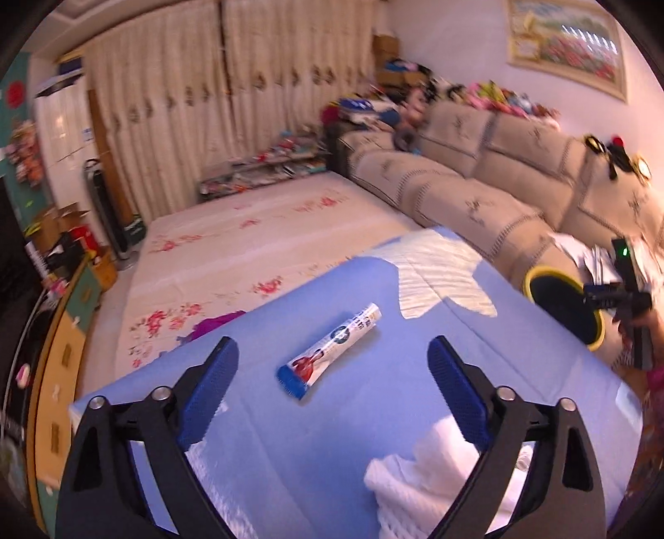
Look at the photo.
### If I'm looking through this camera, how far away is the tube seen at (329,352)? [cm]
25.3 cm from the camera.

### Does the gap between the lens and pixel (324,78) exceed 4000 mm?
no

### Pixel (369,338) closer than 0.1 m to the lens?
no

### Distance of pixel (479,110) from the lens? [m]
The depth is 1.393 m.

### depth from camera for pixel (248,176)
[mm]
About 2176 mm from the camera.

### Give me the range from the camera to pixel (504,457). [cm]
3.9 cm, roughly.

